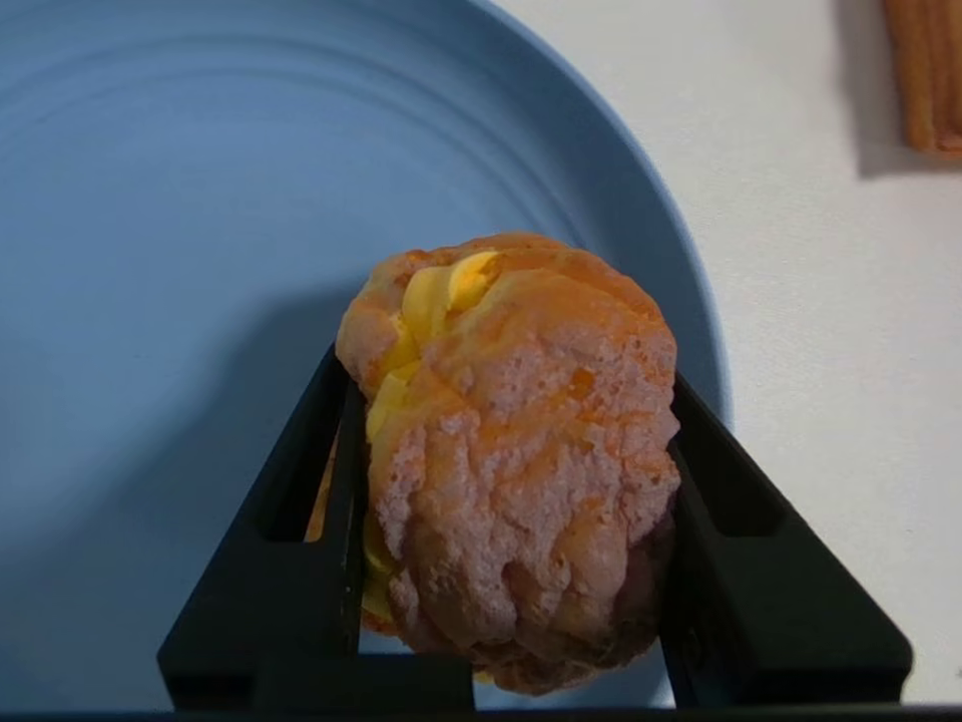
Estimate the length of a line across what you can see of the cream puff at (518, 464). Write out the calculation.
True span ≈ 4.4 cm
Edges: (369, 480), (667, 449)
Apparent span = √((667 − 369)² + (480 − 449)²) = 300 px
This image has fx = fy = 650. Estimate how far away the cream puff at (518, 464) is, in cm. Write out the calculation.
Distance from the camera = focal length × true span ÷ apparent span = 650 × 4.4 ÷ 300 = 9.5 cm
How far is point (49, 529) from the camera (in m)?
0.13
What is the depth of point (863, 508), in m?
0.19
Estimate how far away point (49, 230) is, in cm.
13.6
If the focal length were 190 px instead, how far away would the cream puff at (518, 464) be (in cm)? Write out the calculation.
Distance from the camera = focal length × true span ÷ apparent span = 190 × 4.4 ÷ 300 = 2.8 cm
